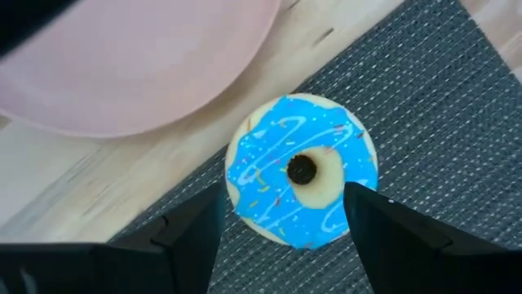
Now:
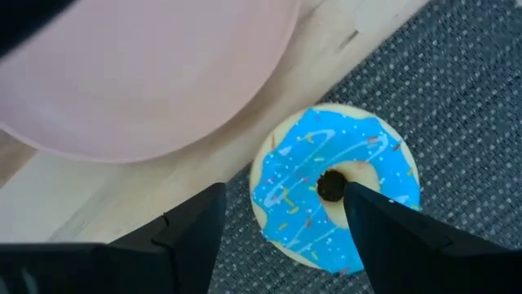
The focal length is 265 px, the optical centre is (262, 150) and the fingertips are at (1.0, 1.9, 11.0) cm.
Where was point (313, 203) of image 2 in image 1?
[282, 183]
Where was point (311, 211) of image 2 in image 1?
[281, 190]
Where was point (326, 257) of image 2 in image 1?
[292, 233]
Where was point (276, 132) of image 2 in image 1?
[252, 116]
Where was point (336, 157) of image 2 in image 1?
[306, 142]
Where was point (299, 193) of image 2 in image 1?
[271, 173]
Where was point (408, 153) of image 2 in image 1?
[369, 142]
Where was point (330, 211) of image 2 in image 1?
[298, 191]
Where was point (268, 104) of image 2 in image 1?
[246, 90]
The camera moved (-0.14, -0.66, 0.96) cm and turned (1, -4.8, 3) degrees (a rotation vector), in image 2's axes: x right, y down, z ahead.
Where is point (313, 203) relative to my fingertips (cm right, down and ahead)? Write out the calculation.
Match in image 1: (282, 183)
Lens distortion: small
Without the rotation = (282, 183) rotated by (-1, 4.8, -3) degrees = (306, 186)
Parallax in y = 186 - 203 = -17 px
Pixels from centre = 186 - 150 = 36 px
Depth = (focal length * move down - pixels from centre * move ahead) / parallax = (265 * (-0.66) - 36 * 0.96) / (-17) = (-174.9 - 34.56) / (-17) = -209.46 / (-17) = 12.3 cm
Right of the camera = (x - centre x) * depth / focal length = (313 - 262) * 12.3 / 265 = 2.4 cm
Down from the camera = (y - centre y) * depth / focal length = (203 - 150) * 12.3 / 265 = 2.5 cm
Offset = (right, down, depth) - fingertips = (2.4, 2.5, 12.3) - (1.0, 1.9, 11.0) = (1.4, 0.6, 1.3) cm
Between the fingers? maybe
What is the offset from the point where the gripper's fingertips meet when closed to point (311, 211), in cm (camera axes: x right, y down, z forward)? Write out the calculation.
Match in image 1: (281, 190)
Lens distortion: small
Without the rotation = (281, 190) rotated by (-1, 4.8, -3) degrees = (306, 194)
Parallax in y = 194 - 211 = -17 px
Pixels from centre = 194 - 150 = 44 px
Depth = (focal length * move down - pixels from centre * move ahead) / parallax = (265 * (-0.66) - 44 * 0.96) / (-17) = (-174.9 - 42.24) / (-17) = -217.14 / (-17) = 12.8 cm
Right of the camera = (x - centre x) * depth / focal length = (311 - 262) * 12.8 / 265 = 2.4 cm
Down from the camera = (y - centre y) * depth / focal length = (211 - 150) * 12.8 / 265 = 2.9 cm
Offset = (right, down, depth) - fingertips = (2.4, 2.9, 12.8) - (1.0, 1.9, 11.0) = (1.4, 1.0, 1.8) cm
Between the fingers? maybe
